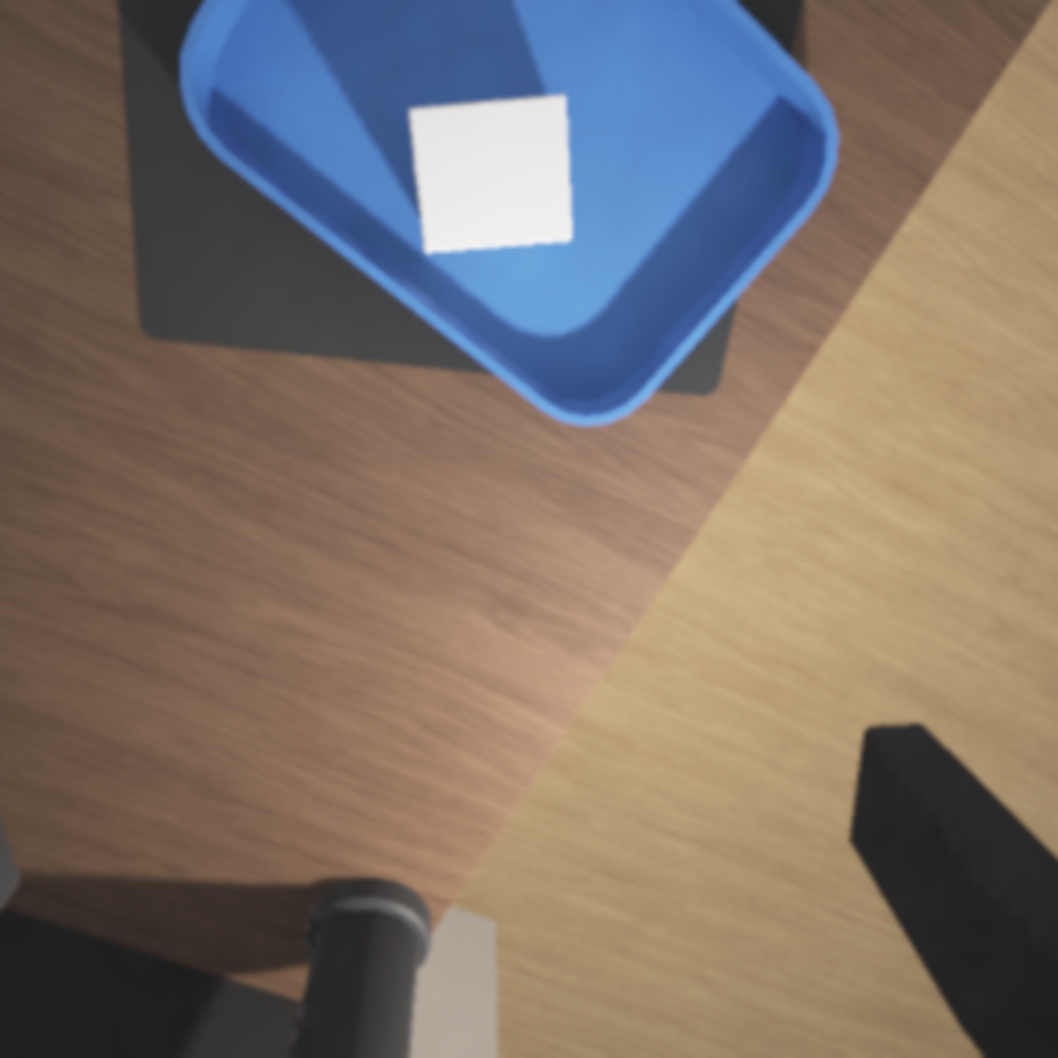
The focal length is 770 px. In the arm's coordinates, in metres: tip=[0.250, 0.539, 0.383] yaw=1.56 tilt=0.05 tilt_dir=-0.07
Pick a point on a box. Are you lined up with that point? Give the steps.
Box: pixel (494, 173)
Where the gripper would land: (473, 327)
Offset right in the image ≈ 0.013 m
Offset up in the image ≈ 0.073 m
Image right, in the arm's axes = (cos(yaw), sin(yaw)) = (cos(1.56), sin(1.56)) = (0.011, 1.000)
Image up, in the arm's axes = (-sin(yaw), cos(yaw)) = (-1.000, 0.011)
Move = offset right × image right + offset up × image up = 0.013 × (0.011, 1.000) + 0.073 × (-1.000, 0.011) = (-0.073, 0.014) m
Target = tip + move = (0.250, 0.539) + (-0.073, 0.014) = (0.177, 0.553) m
Length of the move = √((-0.073)² + 0.014²) = 0.074 m
Lined up (within 0.02 m)? 0.074 ≥ 0.02, so no
